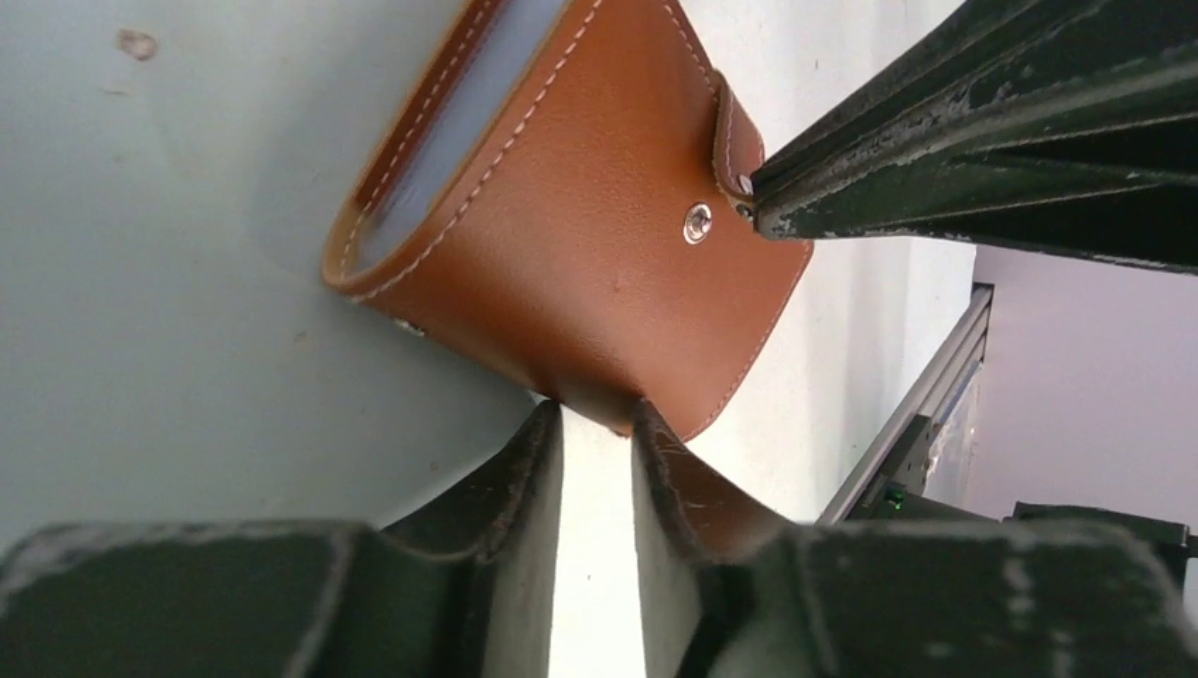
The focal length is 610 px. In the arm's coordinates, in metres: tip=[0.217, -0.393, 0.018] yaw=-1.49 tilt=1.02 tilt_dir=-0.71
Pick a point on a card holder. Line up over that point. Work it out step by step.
Card holder: pixel (543, 233)
Going straight down, the gripper lands at: (595, 413)
Offset right in the picture ≈ -0.032 m
Offset up in the picture ≈ 0.046 m
Picture right, in the arm's axes = (cos(yaw), sin(yaw)) = (cos(-1.49), sin(-1.49)) = (0.081, -0.997)
Picture up, in the arm's axes = (-sin(yaw), cos(yaw)) = (0.997, 0.081)
Move = offset right · picture right + offset up · picture up = -0.032 · (0.081, -0.997) + 0.046 · (0.997, 0.081) = (0.043, 0.036) m
New position = tip + move = (0.217, -0.393) + (0.043, 0.036) = (0.260, -0.357) m
Distance to move = √(0.043² + 0.036²) = 0.056 m
Lined up already (within 0.02 m)? 0.056 ≥ 0.02, so no
